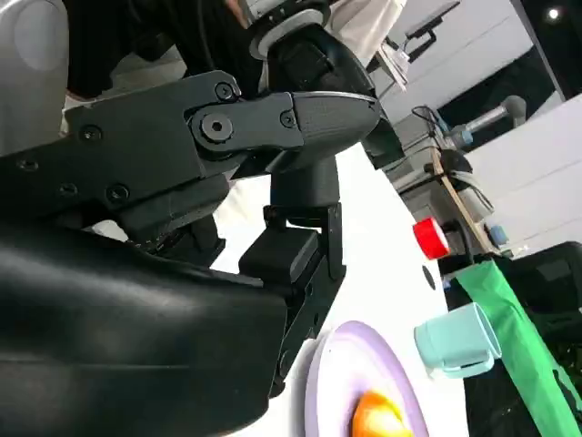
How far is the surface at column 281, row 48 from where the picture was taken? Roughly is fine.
~164 mm.
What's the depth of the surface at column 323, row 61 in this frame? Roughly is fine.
~156 mm.
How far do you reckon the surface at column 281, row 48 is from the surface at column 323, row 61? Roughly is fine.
~22 mm.
